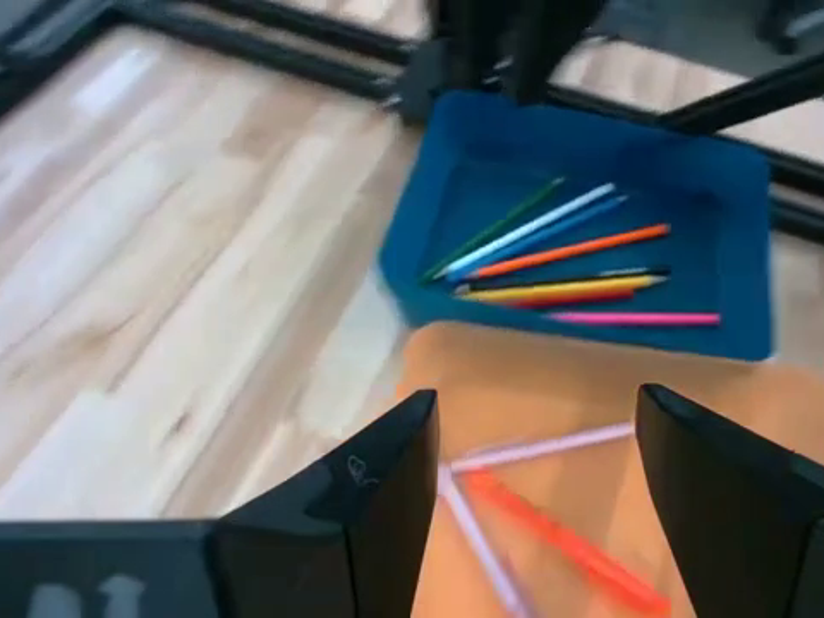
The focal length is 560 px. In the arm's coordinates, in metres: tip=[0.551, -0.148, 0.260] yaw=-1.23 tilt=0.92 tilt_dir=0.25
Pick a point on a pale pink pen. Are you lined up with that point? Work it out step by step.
Pale pink pen: at (488, 560)
Where the gripper would land if it went straight down: (455, 581)
Offset right in the image ≈ 0.019 m
Offset up in the image ≈ 0.011 m
Image right, in the arm's axes = (cos(yaw), sin(yaw)) = (cos(-1.23), sin(-1.23)) = (0.334, -0.942)
Image up, in the arm's axes = (-sin(yaw), cos(yaw)) = (0.942, 0.334)
Move = offset right · image right + offset up · image up = 0.019 · (0.334, -0.942) + 0.011 · (0.942, 0.334) = (0.017, -0.014) m
New position = tip + move = (0.551, -0.148) + (0.017, -0.014) = (0.568, -0.162) m
Length of the move = √(0.017² + (-0.014)²) = 0.022 m
Lined up (within 0.02 m)? 0.022 ≥ 0.02, so no
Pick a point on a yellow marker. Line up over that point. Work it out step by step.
Yellow marker: at (522, 292)
Where the gripper would land if it went straight down: (455, 581)
Offset right in the image ≈ 0.045 m
Offset up in the image ≈ 0.194 m
Image right, in the arm's axes = (cos(yaw), sin(yaw)) = (cos(-1.23), sin(-1.23)) = (0.334, -0.942)
Image up, in the arm's axes = (-sin(yaw), cos(yaw)) = (0.942, 0.334)
Move = offset right · image right + offset up · image up = 0.045 · (0.334, -0.942) + 0.194 · (0.942, 0.334) = (0.198, 0.022) m
New position = tip + move = (0.551, -0.148) + (0.198, 0.022) = (0.749, -0.126) m
Length of the move = √(0.198² + 0.022²) = 0.199 m
Lined up before moving (within 0.02 m)? 0.199 ≥ 0.02, so no
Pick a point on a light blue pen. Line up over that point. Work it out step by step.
Light blue pen: at (603, 206)
Where the gripper would land if it went straight down: (455, 581)
Offset right in the image ≈ 0.114 m
Offset up in the image ≈ 0.280 m
Image right, in the arm's axes = (cos(yaw), sin(yaw)) = (cos(-1.23), sin(-1.23)) = (0.334, -0.942)
Image up, in the arm's axes = (-sin(yaw), cos(yaw)) = (0.942, 0.334)
Move = offset right · image right + offset up · image up = 0.114 · (0.334, -0.942) + 0.280 · (0.942, 0.334) = (0.302, -0.014) m
New position = tip + move = (0.551, -0.148) + (0.302, -0.014) = (0.853, -0.162) m
Length of the move = √(0.302² + (-0.014)²) = 0.302 m
Lined up before moving (within 0.02 m)? 0.302 ≥ 0.02, so no
